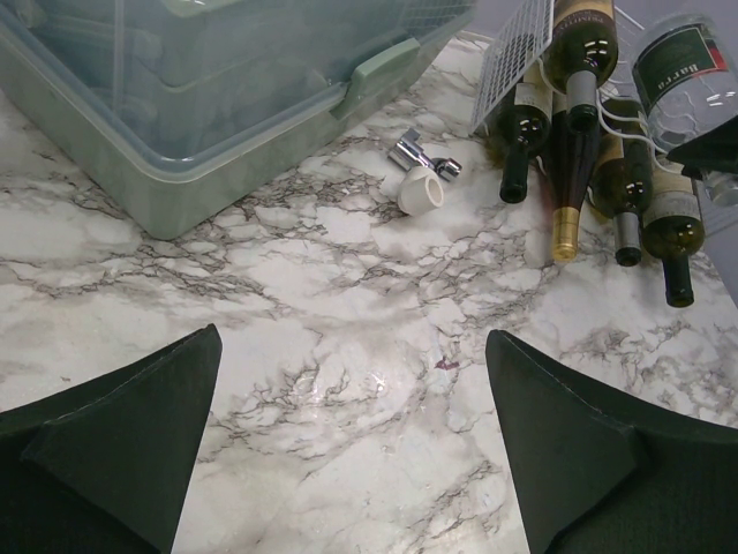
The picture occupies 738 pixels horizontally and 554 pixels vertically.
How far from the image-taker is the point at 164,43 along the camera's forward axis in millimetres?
208

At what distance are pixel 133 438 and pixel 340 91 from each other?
31.4 centimetres

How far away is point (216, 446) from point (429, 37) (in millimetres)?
403

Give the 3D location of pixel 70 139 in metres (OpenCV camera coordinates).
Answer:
(-0.216, -0.103, 0.319)

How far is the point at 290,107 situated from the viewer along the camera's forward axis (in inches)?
12.44

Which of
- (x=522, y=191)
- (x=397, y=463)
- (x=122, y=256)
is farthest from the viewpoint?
(x=522, y=191)

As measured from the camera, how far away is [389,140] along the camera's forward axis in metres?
0.523

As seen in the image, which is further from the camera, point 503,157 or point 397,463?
point 503,157

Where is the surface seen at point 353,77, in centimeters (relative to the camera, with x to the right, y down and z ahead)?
(-1.5, -15.7, 34.6)

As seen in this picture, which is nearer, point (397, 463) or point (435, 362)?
point (397, 463)

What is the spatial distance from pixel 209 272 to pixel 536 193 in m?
0.440

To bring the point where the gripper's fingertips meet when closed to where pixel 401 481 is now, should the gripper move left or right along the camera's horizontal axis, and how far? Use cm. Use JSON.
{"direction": "right", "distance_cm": 3.0}

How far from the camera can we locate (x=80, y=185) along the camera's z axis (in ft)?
1.146

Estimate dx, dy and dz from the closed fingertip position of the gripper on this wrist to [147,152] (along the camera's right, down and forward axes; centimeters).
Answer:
(-12.2, -9.3, 10.7)

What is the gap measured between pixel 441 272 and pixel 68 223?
1.083ft

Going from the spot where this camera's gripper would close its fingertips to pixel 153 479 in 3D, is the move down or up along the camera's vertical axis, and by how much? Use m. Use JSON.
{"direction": "down", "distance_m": 0.027}

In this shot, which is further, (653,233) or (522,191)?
(653,233)

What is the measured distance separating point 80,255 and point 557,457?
350mm

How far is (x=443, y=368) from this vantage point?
423 millimetres

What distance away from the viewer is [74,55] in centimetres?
24.9

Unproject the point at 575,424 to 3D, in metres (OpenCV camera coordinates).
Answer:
(0.039, 0.027, 0.085)

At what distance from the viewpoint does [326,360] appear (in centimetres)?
37.7

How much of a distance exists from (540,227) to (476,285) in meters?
0.154

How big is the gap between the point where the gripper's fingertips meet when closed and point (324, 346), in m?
0.237

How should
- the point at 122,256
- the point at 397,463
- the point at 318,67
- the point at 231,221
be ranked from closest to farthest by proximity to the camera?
the point at 318,67, the point at 122,256, the point at 397,463, the point at 231,221

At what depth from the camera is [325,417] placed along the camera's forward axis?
0.357 m

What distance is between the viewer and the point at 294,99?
12.36 inches
